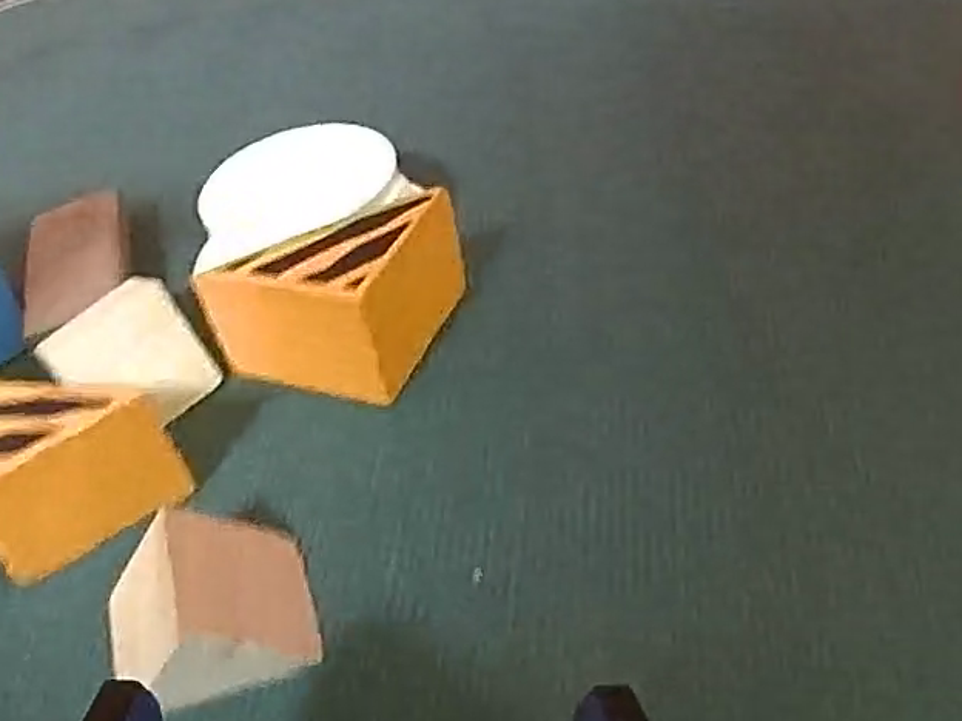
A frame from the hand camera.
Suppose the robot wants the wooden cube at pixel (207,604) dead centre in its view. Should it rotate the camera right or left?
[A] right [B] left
B
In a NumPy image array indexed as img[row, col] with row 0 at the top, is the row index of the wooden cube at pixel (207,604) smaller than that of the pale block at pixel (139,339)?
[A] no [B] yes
A
